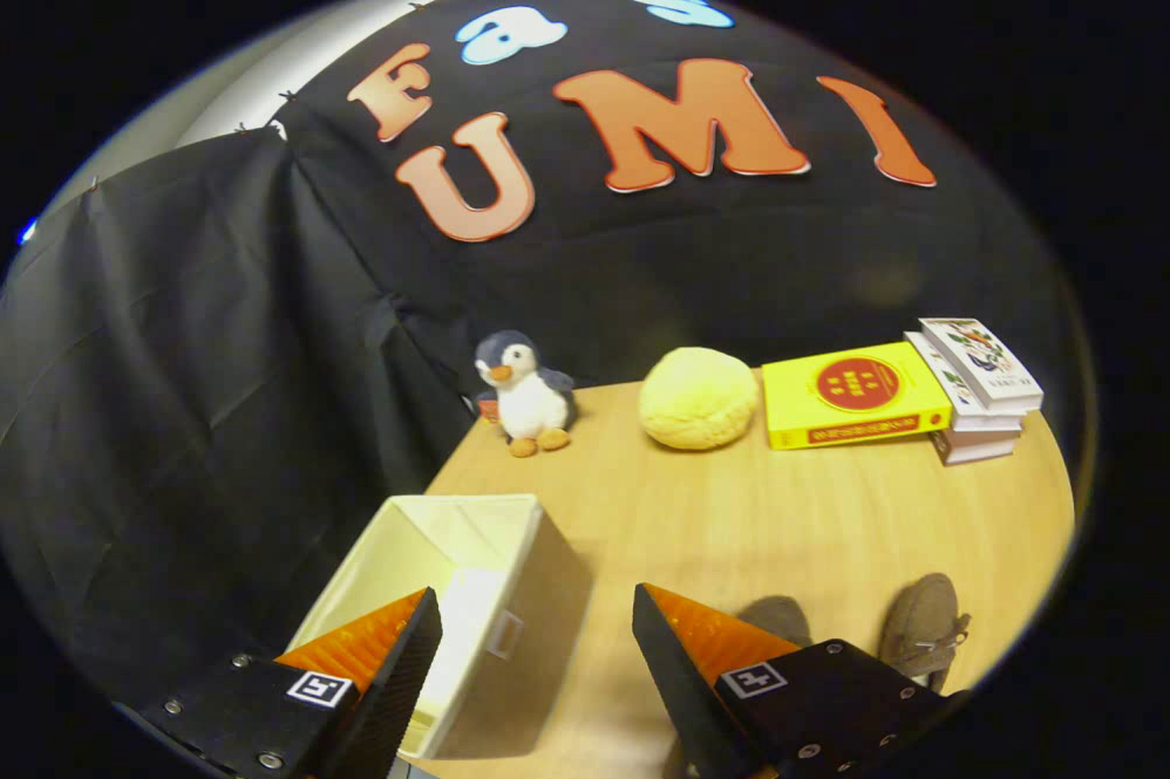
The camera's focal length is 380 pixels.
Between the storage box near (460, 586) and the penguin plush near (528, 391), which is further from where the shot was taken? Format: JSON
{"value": "penguin plush"}
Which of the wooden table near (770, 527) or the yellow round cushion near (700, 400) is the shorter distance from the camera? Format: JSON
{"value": "wooden table"}
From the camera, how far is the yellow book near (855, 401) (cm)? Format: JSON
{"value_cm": 37.1}
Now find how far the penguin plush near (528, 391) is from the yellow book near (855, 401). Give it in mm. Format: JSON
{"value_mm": 498}
